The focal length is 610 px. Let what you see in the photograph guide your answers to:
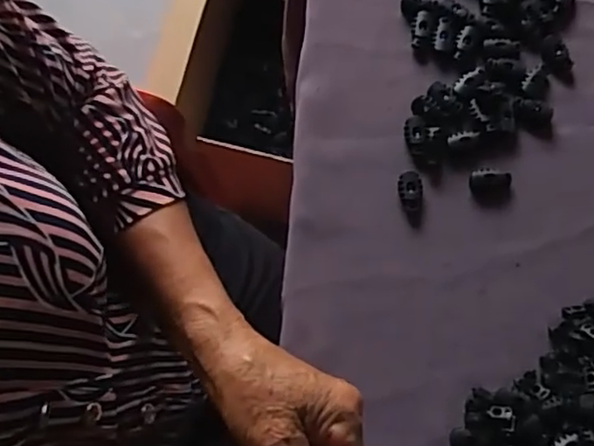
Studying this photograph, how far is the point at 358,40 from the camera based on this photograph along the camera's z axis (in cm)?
46.6

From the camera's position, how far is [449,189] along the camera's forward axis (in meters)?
0.432

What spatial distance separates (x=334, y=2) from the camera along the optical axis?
1.567ft

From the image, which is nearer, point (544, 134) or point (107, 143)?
point (107, 143)

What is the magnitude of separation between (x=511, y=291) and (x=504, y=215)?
0.176 ft

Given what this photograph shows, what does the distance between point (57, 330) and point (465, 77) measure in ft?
1.056

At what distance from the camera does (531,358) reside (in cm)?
40.1

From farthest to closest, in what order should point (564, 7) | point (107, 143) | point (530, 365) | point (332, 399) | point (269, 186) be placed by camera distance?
1. point (269, 186)
2. point (564, 7)
3. point (530, 365)
4. point (107, 143)
5. point (332, 399)

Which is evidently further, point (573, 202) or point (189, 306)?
point (573, 202)

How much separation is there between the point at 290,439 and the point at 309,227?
164 millimetres

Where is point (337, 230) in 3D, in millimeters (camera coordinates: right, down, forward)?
(29, 5, 429)

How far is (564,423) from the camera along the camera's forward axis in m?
0.374

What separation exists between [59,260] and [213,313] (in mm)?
86

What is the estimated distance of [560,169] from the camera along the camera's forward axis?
0.433 metres

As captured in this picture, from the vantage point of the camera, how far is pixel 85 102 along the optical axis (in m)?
0.360

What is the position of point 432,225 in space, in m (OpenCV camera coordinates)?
(0.095, 0.002, 0.427)

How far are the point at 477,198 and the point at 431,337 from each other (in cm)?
10.4

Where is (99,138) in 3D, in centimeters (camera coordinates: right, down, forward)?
(-11.4, -4.9, 36.2)

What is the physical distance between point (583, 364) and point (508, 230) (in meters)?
0.100

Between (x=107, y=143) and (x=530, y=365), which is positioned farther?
(x=530, y=365)

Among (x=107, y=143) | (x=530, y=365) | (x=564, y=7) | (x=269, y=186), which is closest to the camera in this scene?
(x=107, y=143)

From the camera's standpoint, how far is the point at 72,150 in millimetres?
359

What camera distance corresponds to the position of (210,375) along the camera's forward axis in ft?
1.051
